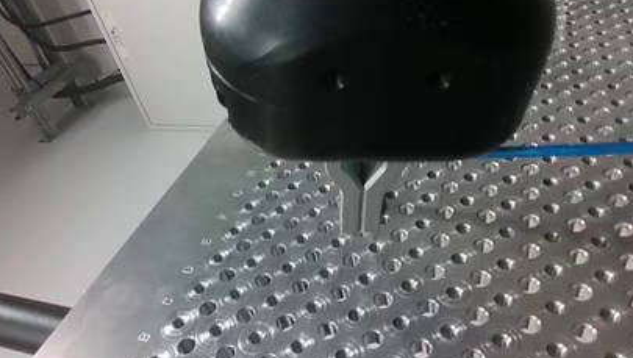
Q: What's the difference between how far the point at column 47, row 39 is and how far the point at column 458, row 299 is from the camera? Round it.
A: about 170 centimetres
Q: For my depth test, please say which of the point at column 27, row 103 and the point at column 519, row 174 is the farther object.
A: the point at column 27, row 103
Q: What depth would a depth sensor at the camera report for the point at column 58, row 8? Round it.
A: about 185 centimetres
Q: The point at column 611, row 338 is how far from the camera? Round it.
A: about 18 centimetres
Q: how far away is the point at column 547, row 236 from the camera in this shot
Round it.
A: about 22 centimetres
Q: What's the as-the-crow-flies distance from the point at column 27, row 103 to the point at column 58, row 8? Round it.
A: about 39 centimetres
